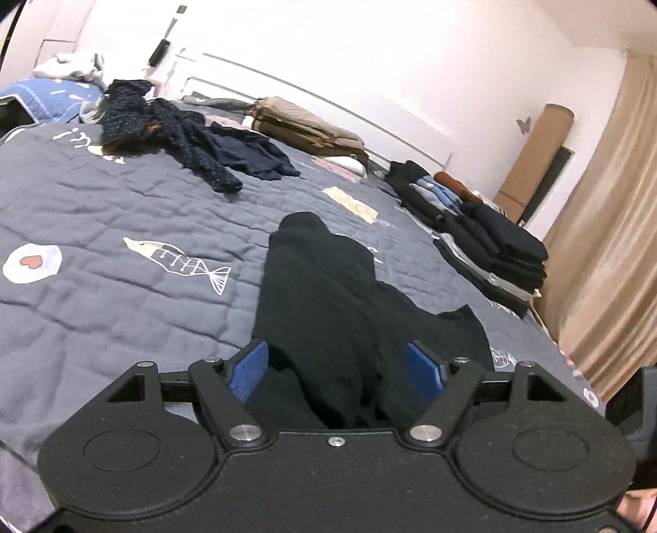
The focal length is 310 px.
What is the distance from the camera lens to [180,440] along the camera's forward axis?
0.054m

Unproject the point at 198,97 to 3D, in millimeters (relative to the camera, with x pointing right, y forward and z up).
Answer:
(-784, 1408, 979)

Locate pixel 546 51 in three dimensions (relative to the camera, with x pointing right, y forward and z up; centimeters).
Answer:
(166.4, 153.1, 175.1)

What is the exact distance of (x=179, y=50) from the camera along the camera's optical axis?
53.39 inches

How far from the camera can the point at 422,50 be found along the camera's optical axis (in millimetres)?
1565

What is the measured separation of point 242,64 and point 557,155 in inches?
86.65

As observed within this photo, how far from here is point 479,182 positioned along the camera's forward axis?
2.068m

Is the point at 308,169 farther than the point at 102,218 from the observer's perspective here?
Yes

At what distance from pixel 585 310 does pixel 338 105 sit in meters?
1.825

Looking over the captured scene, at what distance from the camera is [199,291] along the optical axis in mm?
306

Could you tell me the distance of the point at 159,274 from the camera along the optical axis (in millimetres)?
289

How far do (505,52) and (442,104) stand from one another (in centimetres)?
73.8

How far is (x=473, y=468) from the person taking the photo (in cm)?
4.7

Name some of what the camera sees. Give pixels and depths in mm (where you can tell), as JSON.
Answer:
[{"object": "beige curtain", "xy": [608, 246]}, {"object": "grey quilted bed", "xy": [103, 230], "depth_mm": 289}, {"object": "black garment", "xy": [320, 295]}]

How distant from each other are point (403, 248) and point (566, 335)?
123.1 centimetres

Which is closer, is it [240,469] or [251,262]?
[240,469]

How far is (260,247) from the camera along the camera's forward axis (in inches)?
17.71

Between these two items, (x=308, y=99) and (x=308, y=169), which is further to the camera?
(x=308, y=99)
